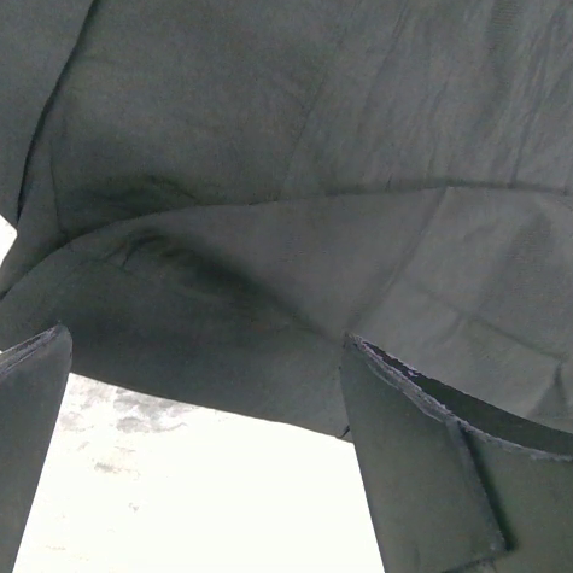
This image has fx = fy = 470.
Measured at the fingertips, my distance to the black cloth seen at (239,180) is 3.9in.
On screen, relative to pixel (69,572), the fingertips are higher.
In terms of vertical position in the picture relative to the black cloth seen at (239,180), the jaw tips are further down.
